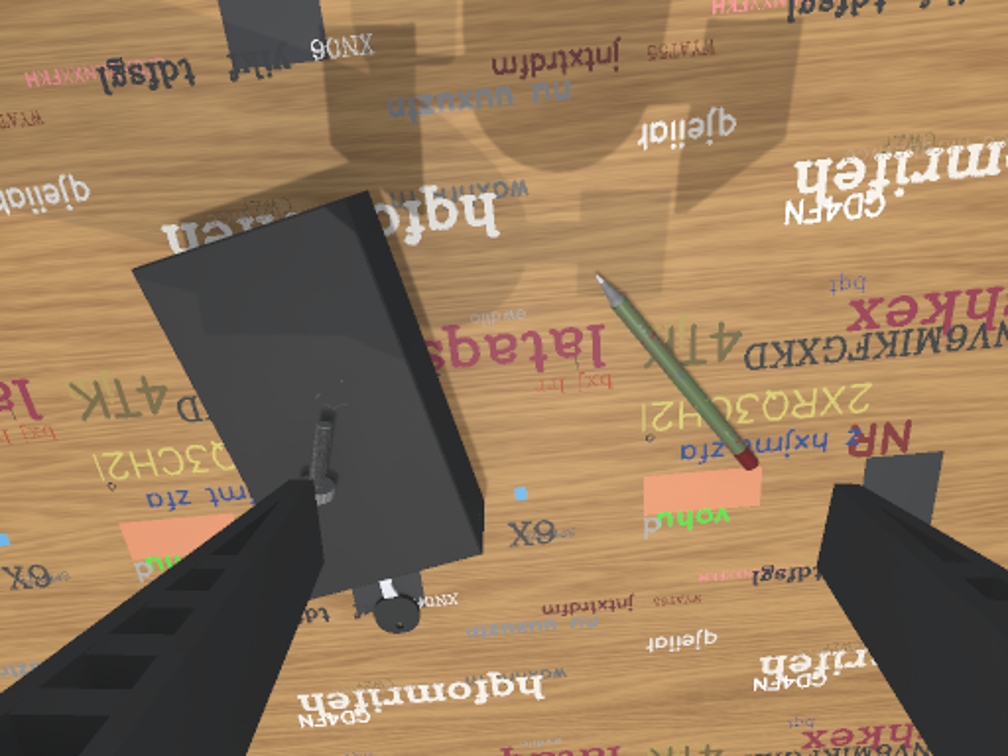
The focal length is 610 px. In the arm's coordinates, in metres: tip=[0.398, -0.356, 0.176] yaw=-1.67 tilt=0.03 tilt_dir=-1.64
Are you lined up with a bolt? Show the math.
Bolt: pixel (321, 463)
Where the gripper would land: (528, 308)
Offset right in the picture ~ -0.080 m
Offset up in the picture ~ -0.046 m
Picture right, in the arm's axes = (cos(yaw), sin(yaw)) = (cos(-1.67), sin(-1.67)) = (-0.099, -0.995)
Picture up, in the arm's axes = (-sin(yaw), cos(yaw)) = (0.995, -0.099)
Move = offset right * picture right + offset up * picture up = -0.080 * (-0.099, -0.995) + (-0.046) * (0.995, -0.099) = (-0.038, 0.084) m
Target = tip + move = (0.398, -0.356) + (-0.038, 0.084) = (0.360, -0.272) m
Distance to move = sqrt((-0.038)**2 + 0.084**2) = 0.092 m
Lined up (within 0.02 m)? 0.092 >= 0.02, so no
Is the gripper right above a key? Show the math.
Key: pixel (396, 611)
Where the gripper would land: (528, 308)
Offset right in the picture ~ -0.067 m
Offset up in the picture ~ -0.158 m
Picture right, in the arm's axes = (cos(yaw), sin(yaw)) = (cos(-1.67), sin(-1.67)) = (-0.099, -0.995)
Picture up, in the arm's axes = (-sin(yaw), cos(yaw)) = (0.995, -0.099)
Move = offset right * picture right + offset up * picture up = -0.067 * (-0.099, -0.995) + (-0.158) * (0.995, -0.099) = (-0.151, 0.082) m
Target = tip + move = (0.398, -0.356) + (-0.151, 0.082) = (0.247, -0.274) m
Distance to move = sqrt((-0.151)**2 + 0.082**2) = 0.172 m
Lined up (within 0.02 m)? 0.172 >= 0.02, so no
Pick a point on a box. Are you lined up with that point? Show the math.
Box: pixel (337, 361)
Where the gripper would land: (528, 308)
Offset right in the picture ~ -0.073 m
Offset up in the picture ~ -0.008 m
Picture right, in the arm's axes = (cos(yaw), sin(yaw)) = (cos(-1.67), sin(-1.67)) = (-0.099, -0.995)
Picture up, in the arm's axes = (-sin(yaw), cos(yaw)) = (0.995, -0.099)
Move = offset right * picture right + offset up * picture up = -0.073 * (-0.099, -0.995) + (-0.008) * (0.995, -0.099) = (-0.001, 0.073) m
Target = tip + move = (0.398, -0.356) + (-0.001, 0.073) = (0.397, -0.283) m
Distance to move = sqrt((-0.001)**2 + 0.073**2) = 0.073 m
Lined up (within 0.02 m)? 0.073 >= 0.02, so no
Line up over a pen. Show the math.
Pen: pixel (680, 377)
Where the gripper would land: (528, 308)
Offset right in the picture ~ 0.065 m
Offset up in the picture ~ -0.029 m
Picture right, in the arm's axes = (cos(yaw), sin(yaw)) = (cos(-1.67), sin(-1.67)) = (-0.099, -0.995)
Picture up, in the arm's axes = (-sin(yaw), cos(yaw)) = (0.995, -0.099)
Move = offset right * picture right + offset up * picture up = 0.065 * (-0.099, -0.995) + (-0.029) * (0.995, -0.099) = (-0.035, -0.062) m
Target = tip + move = (0.398, -0.356) + (-0.035, -0.062) = (0.363, -0.418) m
Distance to move = sqrt((-0.035)**2 + (-0.062)**2) = 0.071 m
Lined up already (within 0.02 m)? 0.071 >= 0.02, so no
